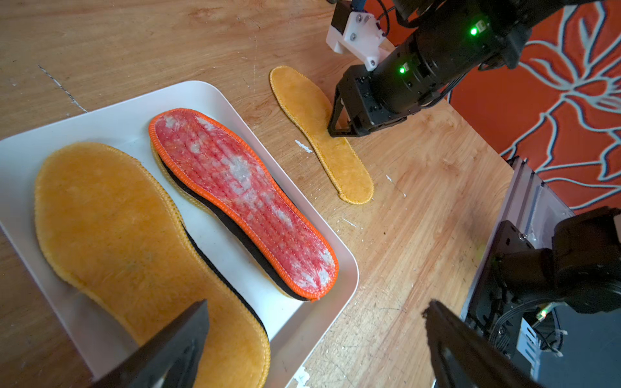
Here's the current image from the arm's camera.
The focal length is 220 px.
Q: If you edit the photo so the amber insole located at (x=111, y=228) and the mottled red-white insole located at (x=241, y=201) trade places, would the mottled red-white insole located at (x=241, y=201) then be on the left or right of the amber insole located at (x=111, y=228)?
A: Left.
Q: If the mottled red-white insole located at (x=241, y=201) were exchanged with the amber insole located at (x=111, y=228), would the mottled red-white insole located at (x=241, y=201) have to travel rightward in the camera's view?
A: No.
